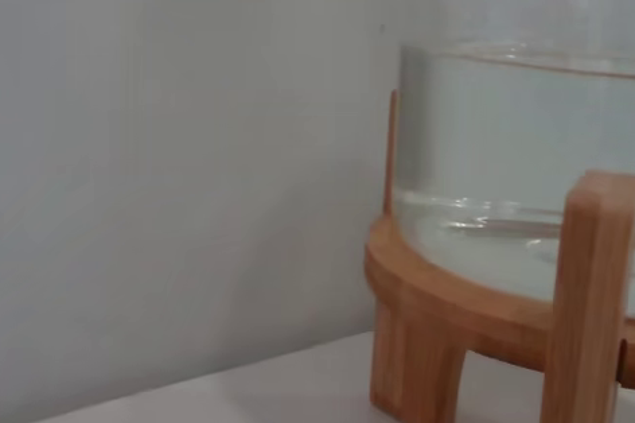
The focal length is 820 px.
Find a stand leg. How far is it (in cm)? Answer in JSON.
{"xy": [603, 206], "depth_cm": 17.1}
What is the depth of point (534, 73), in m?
0.221
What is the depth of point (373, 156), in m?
0.430
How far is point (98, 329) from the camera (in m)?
0.361
